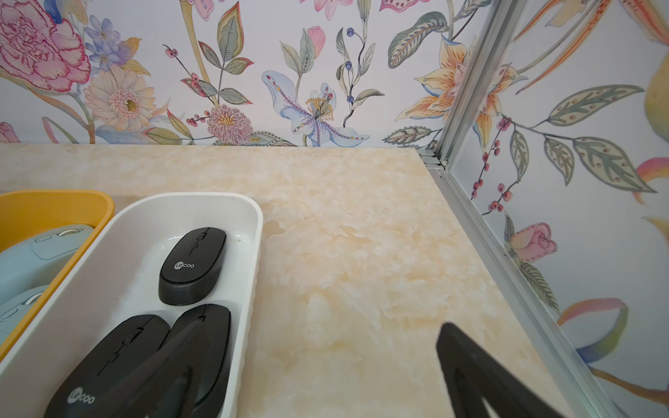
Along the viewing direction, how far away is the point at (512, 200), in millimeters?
405 millimeters
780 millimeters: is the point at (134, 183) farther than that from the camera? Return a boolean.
False
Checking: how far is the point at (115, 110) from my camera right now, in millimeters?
445 millimeters
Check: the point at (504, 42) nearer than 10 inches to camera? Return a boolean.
False
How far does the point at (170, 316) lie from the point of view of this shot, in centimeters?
25 centimeters
